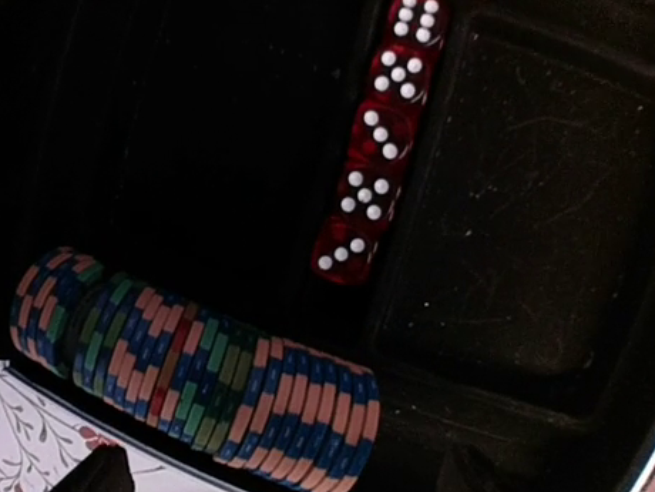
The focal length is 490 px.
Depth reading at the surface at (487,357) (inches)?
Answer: 5.5 inches
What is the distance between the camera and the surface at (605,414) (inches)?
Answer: 4.7 inches
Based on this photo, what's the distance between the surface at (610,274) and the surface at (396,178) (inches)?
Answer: 2.8 inches
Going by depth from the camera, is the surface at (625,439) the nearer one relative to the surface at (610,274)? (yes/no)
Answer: yes
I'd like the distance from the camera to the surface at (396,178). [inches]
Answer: 4.9 inches
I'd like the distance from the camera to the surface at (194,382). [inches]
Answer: 4.6 inches
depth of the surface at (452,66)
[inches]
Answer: 4.7 inches
